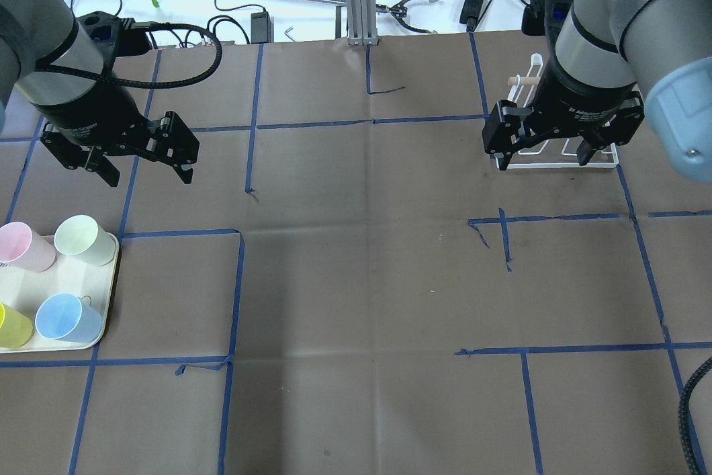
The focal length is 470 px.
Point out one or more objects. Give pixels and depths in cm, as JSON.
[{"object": "cream plastic tray", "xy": [64, 306], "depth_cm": 80.2}, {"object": "black braided cable", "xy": [684, 418], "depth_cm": 71.4}, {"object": "aluminium frame post", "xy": [362, 30], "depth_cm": 103.3}, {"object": "metal grabber tool", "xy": [399, 10], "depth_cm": 120.6}, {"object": "black power adapter", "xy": [261, 23], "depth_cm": 121.6}, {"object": "pink cup", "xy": [13, 242], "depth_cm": 86.4}]
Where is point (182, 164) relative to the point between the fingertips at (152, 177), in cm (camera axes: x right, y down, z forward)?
5.0, -1.0, -3.6
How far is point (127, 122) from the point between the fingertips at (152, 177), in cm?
12.5
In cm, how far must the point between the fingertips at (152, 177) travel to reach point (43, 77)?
20.5
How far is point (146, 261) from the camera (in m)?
0.875
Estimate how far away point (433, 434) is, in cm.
72.7
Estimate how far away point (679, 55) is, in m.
0.252
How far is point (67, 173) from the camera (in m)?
0.981
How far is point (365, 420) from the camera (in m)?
0.744
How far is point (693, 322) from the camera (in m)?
0.777
